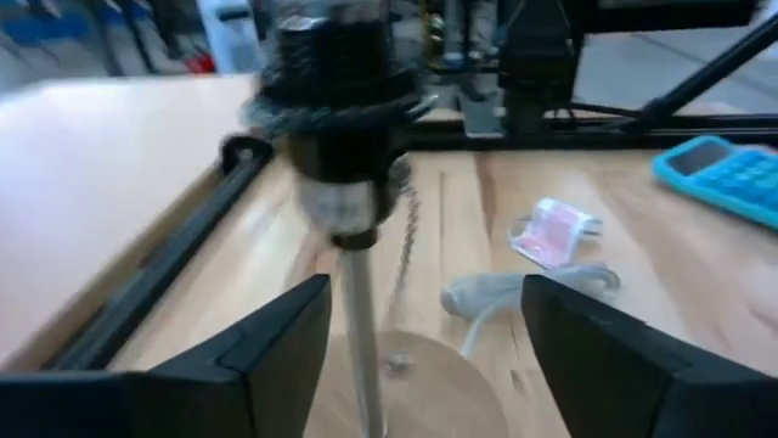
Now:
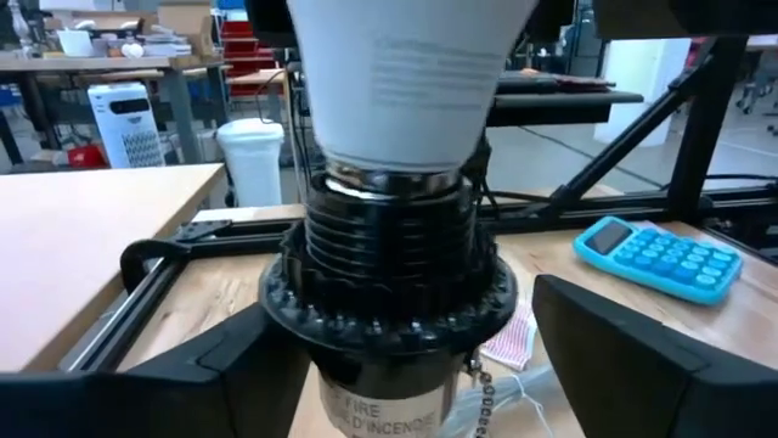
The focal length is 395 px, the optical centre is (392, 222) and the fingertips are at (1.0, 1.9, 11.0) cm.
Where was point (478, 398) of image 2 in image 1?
[504, 287]
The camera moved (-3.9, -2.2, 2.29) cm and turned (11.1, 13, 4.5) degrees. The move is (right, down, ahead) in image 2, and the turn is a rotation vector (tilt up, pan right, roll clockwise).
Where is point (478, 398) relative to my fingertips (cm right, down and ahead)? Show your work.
Same point in image 1: (504, 287)
Lens distortion: small
Corrected for the turn = (504, 287) rotated by (-11.1, -13, -4.5) degrees = (422, 359)
Parallax in x = 422 − 478 = -56 px
Pixels from centre = 422 − 392 = 30 px
Depth = (focal length × move right − pixels from centre × move ahead) ÷ parallax = (395 × (-3.9) − 30 × 2.29) ÷ (-56) = (-1540.5 − 68.7) ÷ (-56) = -1609.2 ÷ (-56) = 28.7 cm
Right of the camera = (x − centre x) × depth ÷ focal length = (478 − 392) × 28.7 ÷ 395 = 6.2 cm
Down from the camera = (y − centre y) × depth ÷ focal length = (398 − 222) × 28.7 ÷ 395 = 12.8 cm
From the fingertips = (right, down, depth) − fingertips = (6.2, 12.8, 28.7) − (1.0, 1.9, 11.0) = (5.2, 10.9, 17.7) cm
Is that point where the fingertips would close? no
